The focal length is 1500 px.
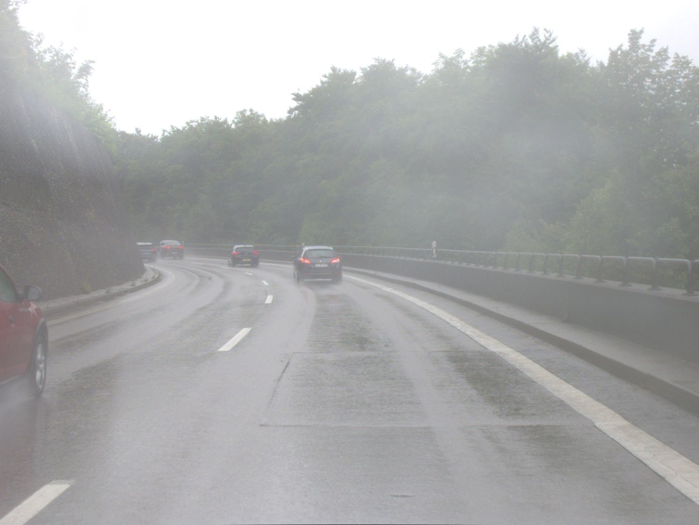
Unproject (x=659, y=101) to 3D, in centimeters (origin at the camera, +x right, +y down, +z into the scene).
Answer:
(934, -481, 4509)

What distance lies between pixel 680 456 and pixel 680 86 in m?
34.0

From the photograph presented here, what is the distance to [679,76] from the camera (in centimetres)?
4429

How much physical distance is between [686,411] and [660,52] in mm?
32589

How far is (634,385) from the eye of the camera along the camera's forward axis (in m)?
15.8

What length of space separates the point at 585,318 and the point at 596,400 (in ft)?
33.1

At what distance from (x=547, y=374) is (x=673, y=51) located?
2829cm

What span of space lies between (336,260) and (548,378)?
136ft

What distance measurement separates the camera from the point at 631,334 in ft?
67.5

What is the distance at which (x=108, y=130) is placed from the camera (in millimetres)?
64524

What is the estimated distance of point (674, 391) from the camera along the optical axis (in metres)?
14.3

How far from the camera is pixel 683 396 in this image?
46.0 feet

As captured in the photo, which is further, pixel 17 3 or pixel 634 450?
pixel 17 3

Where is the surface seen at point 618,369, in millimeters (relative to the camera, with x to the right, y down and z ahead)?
(3113, 1228, 17335)

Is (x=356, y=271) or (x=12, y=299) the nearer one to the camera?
(x=12, y=299)

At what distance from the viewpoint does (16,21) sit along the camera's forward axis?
137 ft

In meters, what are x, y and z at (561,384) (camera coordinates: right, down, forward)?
(2.24, 1.28, 15.80)

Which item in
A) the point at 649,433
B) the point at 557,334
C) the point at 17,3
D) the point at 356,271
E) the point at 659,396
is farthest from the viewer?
the point at 356,271

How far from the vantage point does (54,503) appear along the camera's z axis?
8.77 metres

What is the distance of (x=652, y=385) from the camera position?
49.7ft

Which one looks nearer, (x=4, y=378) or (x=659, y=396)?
(x=4, y=378)

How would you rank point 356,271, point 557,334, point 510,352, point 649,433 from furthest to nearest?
1. point 356,271
2. point 557,334
3. point 510,352
4. point 649,433

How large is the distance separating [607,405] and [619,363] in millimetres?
3421
